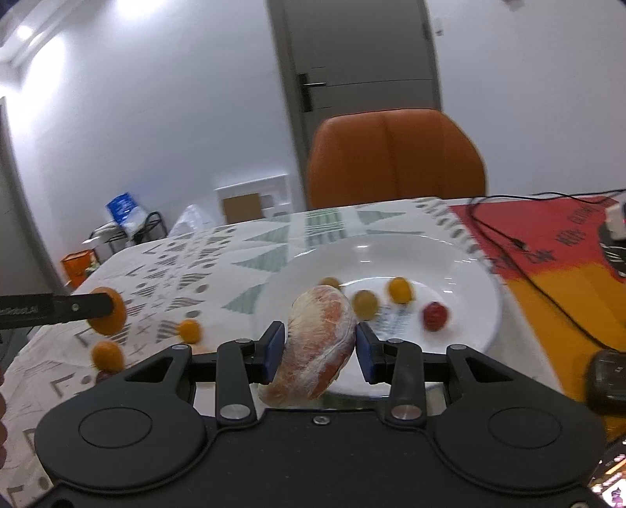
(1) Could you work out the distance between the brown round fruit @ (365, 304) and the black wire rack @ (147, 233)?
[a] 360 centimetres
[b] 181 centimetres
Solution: b
